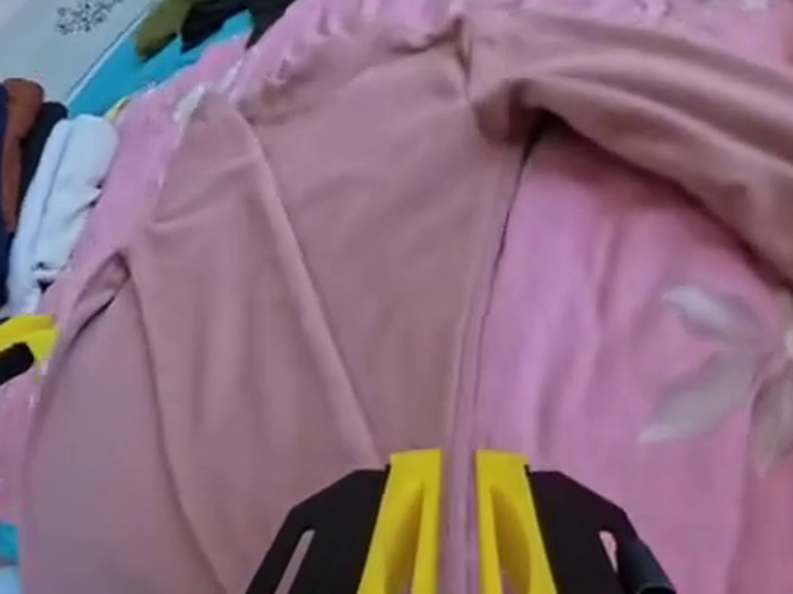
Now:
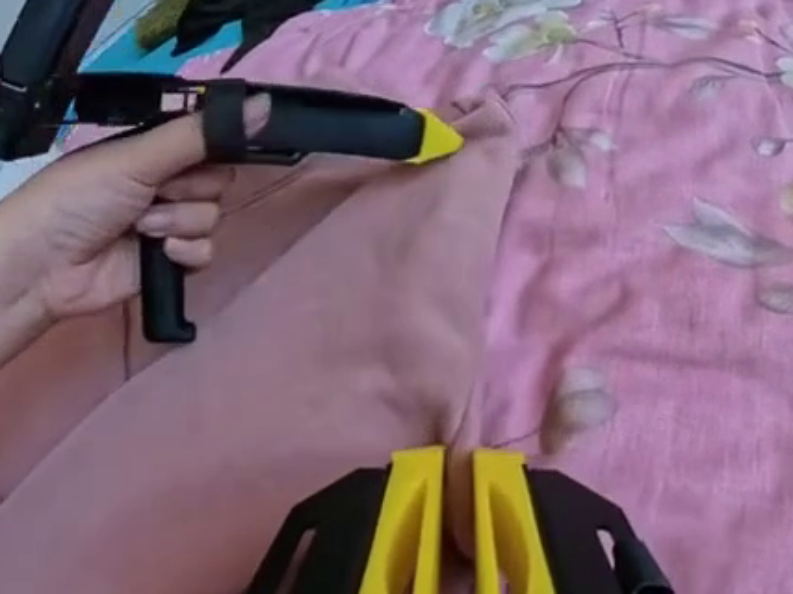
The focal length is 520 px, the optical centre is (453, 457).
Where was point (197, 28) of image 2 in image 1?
[201, 27]
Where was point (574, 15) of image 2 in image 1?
out of view
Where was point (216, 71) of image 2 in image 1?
[239, 48]
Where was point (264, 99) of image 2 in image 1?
moved
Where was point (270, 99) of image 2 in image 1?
moved
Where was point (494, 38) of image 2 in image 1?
out of view
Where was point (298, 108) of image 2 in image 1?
moved
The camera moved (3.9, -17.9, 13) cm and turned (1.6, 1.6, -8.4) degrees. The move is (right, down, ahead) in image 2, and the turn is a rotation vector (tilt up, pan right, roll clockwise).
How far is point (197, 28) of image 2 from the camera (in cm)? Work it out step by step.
Same point in image 1: (201, 27)
Lens distortion: too large to triangulate
Estimated depth: about 64.5 cm
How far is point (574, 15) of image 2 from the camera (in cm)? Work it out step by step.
Same point in image 1: out of view, so can't triangulate
Estimated depth: about 28.5 cm
